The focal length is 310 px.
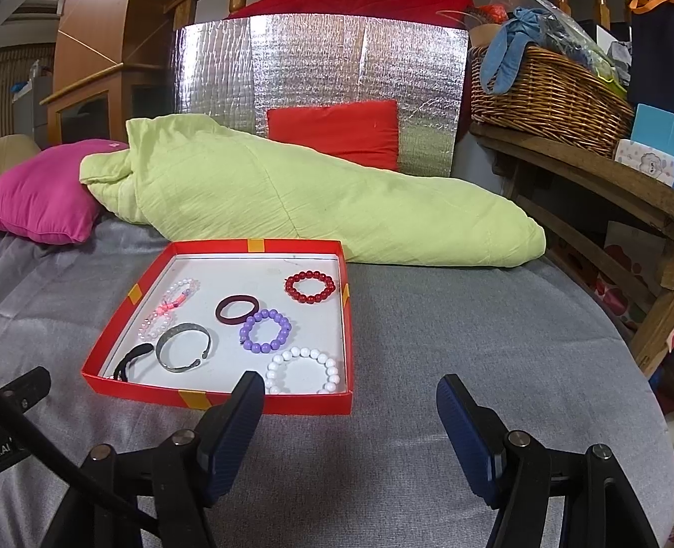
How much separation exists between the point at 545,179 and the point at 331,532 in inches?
47.23

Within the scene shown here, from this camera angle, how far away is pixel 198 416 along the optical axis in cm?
22.1

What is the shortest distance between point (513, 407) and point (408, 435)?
0.371 ft

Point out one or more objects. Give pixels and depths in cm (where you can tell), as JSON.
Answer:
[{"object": "silver foil panel", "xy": [323, 71], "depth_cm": 84.3}, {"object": "wicker basket", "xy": [548, 92], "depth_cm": 45.8}, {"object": "wooden shelf", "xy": [608, 182]}]

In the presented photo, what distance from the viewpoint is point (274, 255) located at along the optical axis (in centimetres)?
44.8

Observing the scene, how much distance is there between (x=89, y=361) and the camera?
22.8 centimetres

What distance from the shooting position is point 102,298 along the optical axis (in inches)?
13.95

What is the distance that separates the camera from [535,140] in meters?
0.543

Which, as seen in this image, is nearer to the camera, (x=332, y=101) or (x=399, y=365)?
(x=399, y=365)

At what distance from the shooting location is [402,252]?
1.454 ft

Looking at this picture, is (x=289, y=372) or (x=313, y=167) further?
(x=313, y=167)

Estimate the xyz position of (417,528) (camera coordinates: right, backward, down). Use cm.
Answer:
(5.3, -14.9, 17.0)

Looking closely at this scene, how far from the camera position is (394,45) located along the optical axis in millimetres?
773

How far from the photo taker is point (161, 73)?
0.805m

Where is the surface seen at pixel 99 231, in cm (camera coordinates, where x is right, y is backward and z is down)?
(-49.6, -49.9, -9.8)

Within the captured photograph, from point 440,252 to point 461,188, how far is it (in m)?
0.143

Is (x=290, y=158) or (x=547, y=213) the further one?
(x=547, y=213)

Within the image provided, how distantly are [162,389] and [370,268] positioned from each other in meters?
0.320
